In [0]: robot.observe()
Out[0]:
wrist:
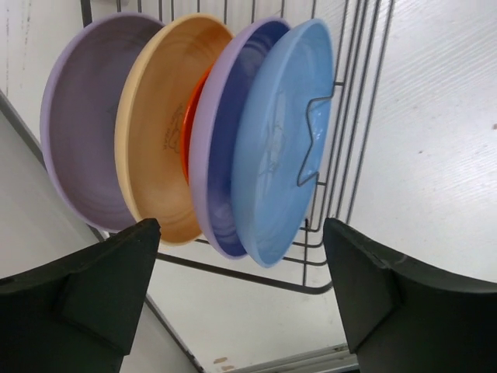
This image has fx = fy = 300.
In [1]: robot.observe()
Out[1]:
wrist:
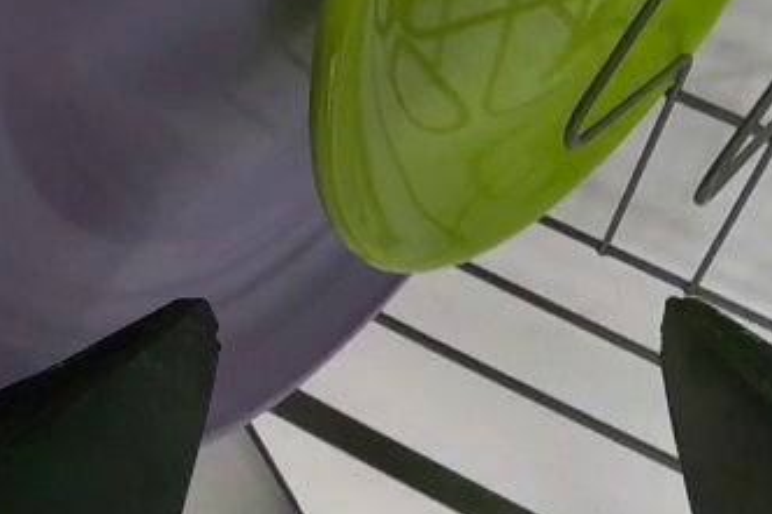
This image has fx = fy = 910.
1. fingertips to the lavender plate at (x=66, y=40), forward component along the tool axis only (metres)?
0.010
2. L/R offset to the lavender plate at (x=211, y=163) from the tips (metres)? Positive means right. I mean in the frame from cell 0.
-0.017
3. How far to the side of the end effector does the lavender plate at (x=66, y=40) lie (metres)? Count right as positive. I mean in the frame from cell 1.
-0.046
